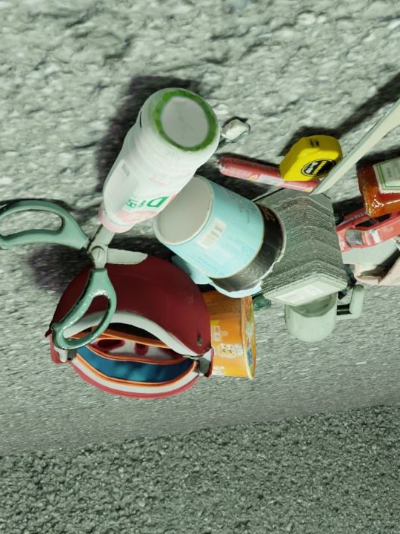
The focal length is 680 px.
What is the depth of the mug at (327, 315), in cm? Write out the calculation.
Edge pixels: (286, 326), (363, 302)
Physical span ≈ 12.4 cm
Span in the image = √((363 - 286)² + (326 - 302)²) = 81 px
Depth = focal length · physical span / span in the image = 680 · 12.4 / 81 = 104.1 cm
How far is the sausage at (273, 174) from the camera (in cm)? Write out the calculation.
Edge pixels: (215, 162), (315, 186)
Physical span ≈ 10.8 cm
Span in the image = √((315 - 215)² + (186 - 162)²) = 103 px
Depth = focal length · physical span / span in the image = 680 · 10.8 / 103 = 71.3 cm
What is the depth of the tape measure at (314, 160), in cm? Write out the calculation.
Edge pixels: (283, 159), (341, 158)
Physical span ≈ 5.8 cm
Span in the image = √((341 - 283)² + (159 - 158)²) = 58 px
Depth = focal length · physical span / span in the image = 680 · 5.8 / 58 = 68.0 cm
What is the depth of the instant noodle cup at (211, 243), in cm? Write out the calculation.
Edge pixels: (177, 195), (271, 271)
Physical span ≈ 13.0 cm
Span in the image = √((271 - 177)² + (271 - 195)²) = 121 px
Depth = focal length · physical span / span in the image = 680 · 13.0 / 121 = 73.1 cm
